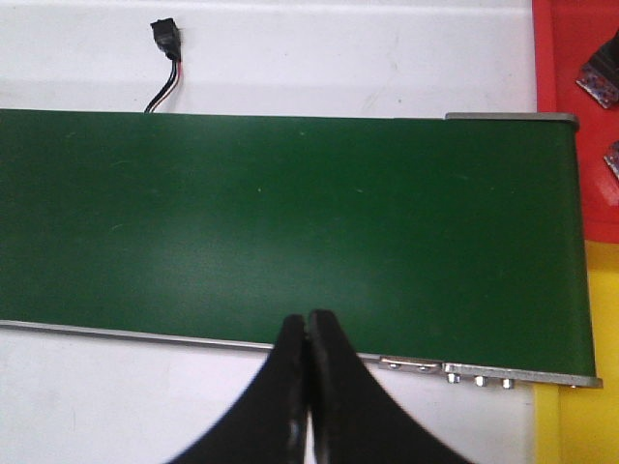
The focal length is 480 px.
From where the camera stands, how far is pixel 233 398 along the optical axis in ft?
1.078

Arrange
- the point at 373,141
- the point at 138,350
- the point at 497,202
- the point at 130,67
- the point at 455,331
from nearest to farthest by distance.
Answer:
the point at 455,331 → the point at 497,202 → the point at 373,141 → the point at 138,350 → the point at 130,67

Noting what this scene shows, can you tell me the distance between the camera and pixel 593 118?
1.192 feet

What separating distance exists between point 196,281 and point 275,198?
70 millimetres

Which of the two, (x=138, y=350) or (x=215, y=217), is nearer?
(x=215, y=217)

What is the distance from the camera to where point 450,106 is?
15.09 inches

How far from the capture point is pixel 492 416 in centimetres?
30.5

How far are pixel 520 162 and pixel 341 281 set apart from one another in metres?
0.129

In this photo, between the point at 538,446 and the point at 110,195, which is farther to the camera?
the point at 110,195

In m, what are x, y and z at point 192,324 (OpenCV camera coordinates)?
(-0.066, 0.061, 0.280)

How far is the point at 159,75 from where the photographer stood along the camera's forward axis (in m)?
0.429

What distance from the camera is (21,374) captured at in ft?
1.156

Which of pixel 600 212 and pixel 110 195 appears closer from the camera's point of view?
pixel 110 195

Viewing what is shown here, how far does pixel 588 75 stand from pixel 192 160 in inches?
11.68

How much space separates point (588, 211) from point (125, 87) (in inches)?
15.31

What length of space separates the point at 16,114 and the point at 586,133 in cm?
41.8

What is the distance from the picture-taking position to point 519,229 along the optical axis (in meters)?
0.275

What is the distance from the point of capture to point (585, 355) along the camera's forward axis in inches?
9.77

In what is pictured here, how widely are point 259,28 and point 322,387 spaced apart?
1.340 ft

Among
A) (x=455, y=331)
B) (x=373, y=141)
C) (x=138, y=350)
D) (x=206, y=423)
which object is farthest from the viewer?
(x=138, y=350)

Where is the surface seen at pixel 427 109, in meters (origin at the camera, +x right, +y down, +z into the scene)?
(0.097, -0.090, 0.385)

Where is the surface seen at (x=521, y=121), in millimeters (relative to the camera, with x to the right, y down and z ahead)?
(133, -61, 296)

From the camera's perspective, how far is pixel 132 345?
1.146 ft
